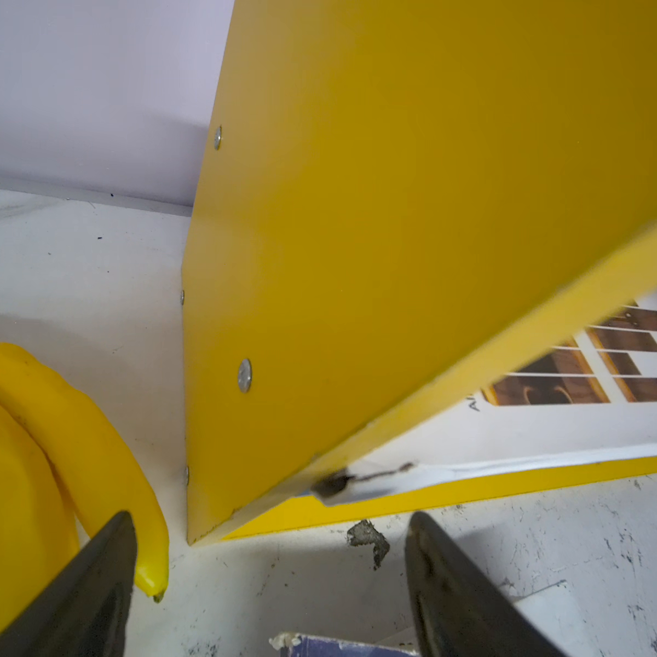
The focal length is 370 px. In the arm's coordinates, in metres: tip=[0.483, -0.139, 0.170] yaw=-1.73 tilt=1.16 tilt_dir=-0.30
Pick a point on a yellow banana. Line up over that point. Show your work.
Yellow banana: at (60, 416)
Going straight down, the gripper lands at: (276, 533)
Error right in the image ~ -0.079 m
Error up in the image ~ 0.057 m
Image right, in the arm's axes = (cos(yaw), sin(yaw)) = (cos(-1.73), sin(-1.73)) = (-0.159, -0.987)
Image up, in the arm's axes = (-sin(yaw), cos(yaw)) = (0.987, -0.159)
Move = error right * image right + error up * image up = -0.079 * (-0.159, -0.987) + 0.057 * (0.987, -0.159) = (0.069, 0.069) m
New position = tip + move = (0.483, -0.139) + (0.069, 0.069) = (0.552, -0.070) m
Distance to move = sqrt(0.069**2 + 0.069**2) = 0.098 m
Lined up already (within 0.02 m)? 0.098 >= 0.02, so no
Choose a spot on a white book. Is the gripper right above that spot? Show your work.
White book: at (655, 384)
Going straight down, the gripper lands at: (276, 533)
Error right in the image ~ 0.163 m
Error up in the image ~ 0.059 m
Image right, in the arm's axes = (cos(yaw), sin(yaw)) = (cos(-1.73), sin(-1.73)) = (-0.159, -0.987)
Image up, in the arm's axes = (-sin(yaw), cos(yaw)) = (0.987, -0.159)
Move = error right * image right + error up * image up = 0.163 * (-0.159, -0.987) + 0.059 * (0.987, -0.159) = (0.032, -0.170) m
New position = tip + move = (0.483, -0.139) + (0.032, -0.170) = (0.515, -0.309) m
Distance to move = sqrt(0.032**2 + (-0.170)**2) = 0.173 m
Lined up (within 0.02 m)? 0.173 >= 0.02, so no
